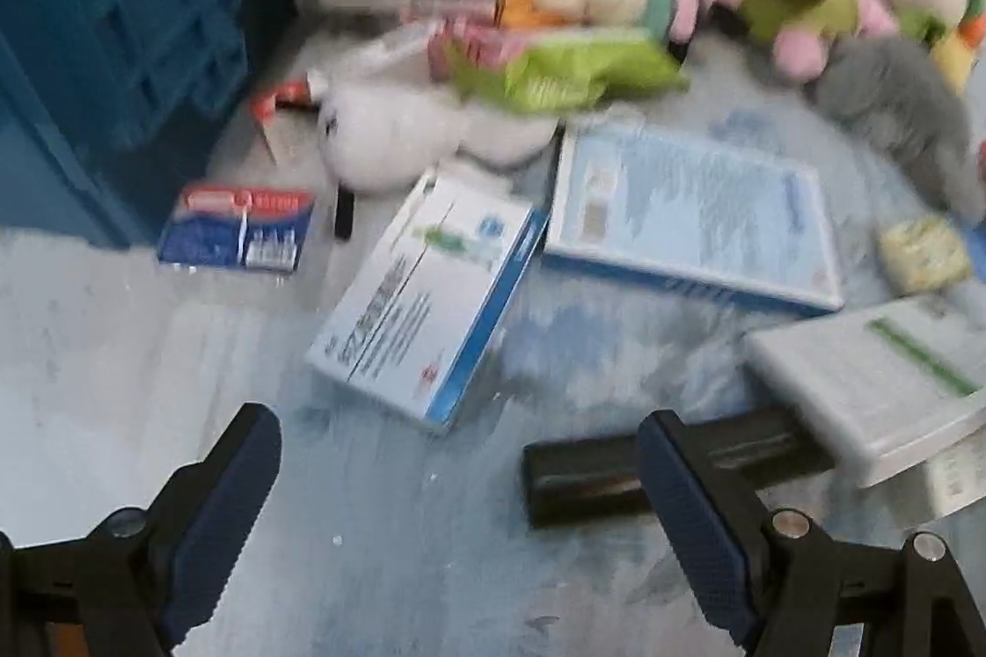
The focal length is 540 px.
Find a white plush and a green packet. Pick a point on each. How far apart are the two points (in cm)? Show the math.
White plush: at (378, 132), depth ≈ 25.5 cm
Green packet: at (569, 69), depth ≈ 25.6 cm
Offset in the image plane ≈ 10.1 cm
Depth offset = 25.6 − 25.5 = 0.1 cm
Straight-line distance = √(offset in the image plane² + depth offset²) = √(10.1² + 0.1²) = 10.1 cm
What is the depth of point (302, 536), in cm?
20.3
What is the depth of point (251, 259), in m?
0.239
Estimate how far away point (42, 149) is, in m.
0.191
